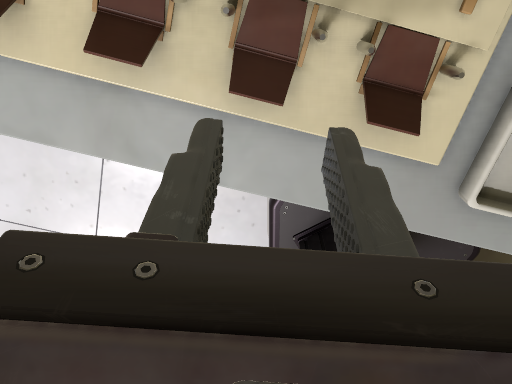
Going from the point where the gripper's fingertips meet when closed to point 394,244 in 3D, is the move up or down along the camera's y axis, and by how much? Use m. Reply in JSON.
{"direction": "down", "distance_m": 0.032}

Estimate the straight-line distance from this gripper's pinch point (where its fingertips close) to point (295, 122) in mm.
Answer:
85

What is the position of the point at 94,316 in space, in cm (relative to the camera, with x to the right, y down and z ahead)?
(-2.6, 2.0, 6.3)

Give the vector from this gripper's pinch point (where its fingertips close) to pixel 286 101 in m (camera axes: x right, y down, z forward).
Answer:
(0.011, -0.035, 0.075)

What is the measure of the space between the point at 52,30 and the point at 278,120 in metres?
0.14

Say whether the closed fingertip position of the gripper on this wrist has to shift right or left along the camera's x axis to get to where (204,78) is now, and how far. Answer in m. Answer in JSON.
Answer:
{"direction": "left", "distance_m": 0.037}

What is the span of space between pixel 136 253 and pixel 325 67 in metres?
0.19

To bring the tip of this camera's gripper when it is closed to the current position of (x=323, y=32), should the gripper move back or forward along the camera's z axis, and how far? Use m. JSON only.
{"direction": "forward", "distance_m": 0.039}

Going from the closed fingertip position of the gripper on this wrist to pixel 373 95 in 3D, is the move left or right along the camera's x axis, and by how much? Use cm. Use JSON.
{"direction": "right", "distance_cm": 5.9}

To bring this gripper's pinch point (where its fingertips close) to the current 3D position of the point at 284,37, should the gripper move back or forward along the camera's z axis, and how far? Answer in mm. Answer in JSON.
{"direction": "forward", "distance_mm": 58}

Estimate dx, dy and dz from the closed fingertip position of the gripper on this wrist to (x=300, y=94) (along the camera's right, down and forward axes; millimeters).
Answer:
(19, -38, 73)

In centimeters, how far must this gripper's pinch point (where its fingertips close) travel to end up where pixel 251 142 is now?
10.0

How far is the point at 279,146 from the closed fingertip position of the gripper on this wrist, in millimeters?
101

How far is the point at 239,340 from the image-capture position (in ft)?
0.20

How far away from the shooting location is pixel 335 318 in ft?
0.21

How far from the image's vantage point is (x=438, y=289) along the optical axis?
7.2 cm

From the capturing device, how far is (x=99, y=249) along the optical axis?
7.5 cm

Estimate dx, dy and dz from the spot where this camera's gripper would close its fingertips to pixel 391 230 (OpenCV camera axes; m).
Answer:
(0.028, 0.029, -0.058)

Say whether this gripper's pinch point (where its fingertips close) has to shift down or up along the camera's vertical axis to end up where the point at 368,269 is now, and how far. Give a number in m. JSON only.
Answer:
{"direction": "down", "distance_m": 0.034}

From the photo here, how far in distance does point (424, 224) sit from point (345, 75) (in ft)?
0.41
